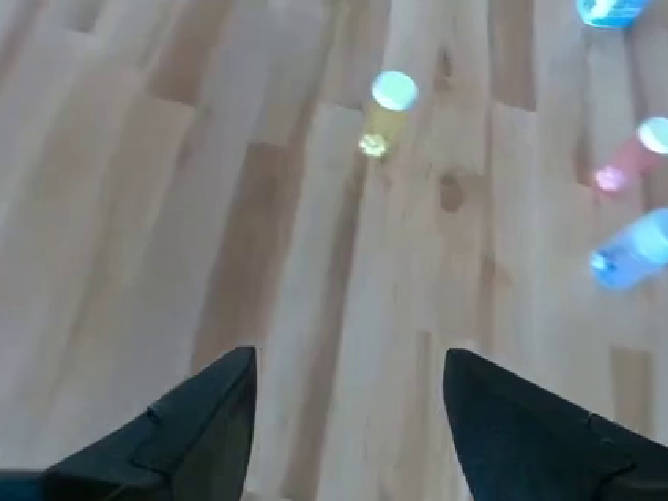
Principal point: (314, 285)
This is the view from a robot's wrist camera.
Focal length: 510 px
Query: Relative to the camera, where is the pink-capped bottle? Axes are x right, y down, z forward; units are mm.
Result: (231, -96, 338)
